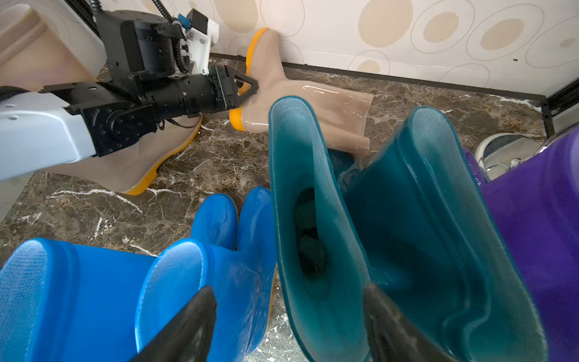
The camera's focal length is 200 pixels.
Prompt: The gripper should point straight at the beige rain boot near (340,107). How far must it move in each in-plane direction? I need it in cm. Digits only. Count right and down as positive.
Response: (10.4, -2.6)

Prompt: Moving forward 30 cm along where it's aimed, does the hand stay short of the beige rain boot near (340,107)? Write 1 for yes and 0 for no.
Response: 1

